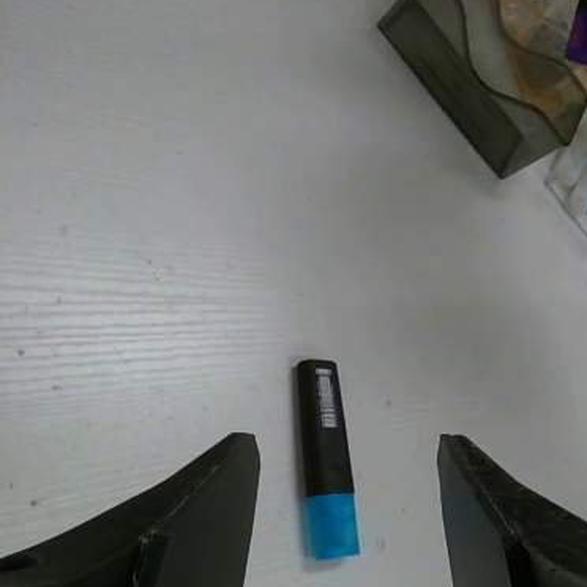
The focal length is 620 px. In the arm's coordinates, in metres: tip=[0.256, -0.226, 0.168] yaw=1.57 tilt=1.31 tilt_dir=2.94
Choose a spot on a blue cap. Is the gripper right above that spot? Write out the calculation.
Blue cap: at (332, 512)
Spot straight below the gripper: (139, 516)
Offset right in the image ~ 0.092 m
Offset up in the image ~ 0.008 m
Image right, in the arm's axes = (cos(yaw), sin(yaw)) = (cos(1.57), sin(1.57)) = (0.001, 1.000)
Image up, in the arm's axes = (-sin(yaw), cos(yaw)) = (-1.000, 0.001)
Move = offset right * image right + offset up * image up = 0.092 * (0.001, 1.000) + 0.008 * (-1.000, 0.001) = (-0.008, 0.092) m
Target = tip + move = (0.256, -0.226) + (-0.008, 0.092) = (0.248, -0.134) m
Distance to move = sqrt((-0.008)**2 + 0.092**2) = 0.092 m
Lined up (within 0.02 m)? 0.092 >= 0.02, so no
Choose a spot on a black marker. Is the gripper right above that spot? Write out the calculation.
Black marker: at (322, 415)
Spot straight below the gripper: (139, 516)
Offset right in the image ~ 0.084 m
Offset up in the image ~ 0.057 m
Image right, in the arm's axes = (cos(yaw), sin(yaw)) = (cos(1.57), sin(1.57)) = (0.001, 1.000)
Image up, in the arm's axes = (-sin(yaw), cos(yaw)) = (-1.000, 0.001)
Move = offset right * image right + offset up * image up = 0.084 * (0.001, 1.000) + 0.057 * (-1.000, 0.001) = (-0.057, 0.084) m
Target = tip + move = (0.256, -0.226) + (-0.057, 0.084) = (0.199, -0.142) m
Distance to move = sqrt((-0.057)**2 + 0.084**2) = 0.102 m
Lined up (within 0.02 m)? 0.102 >= 0.02, so no
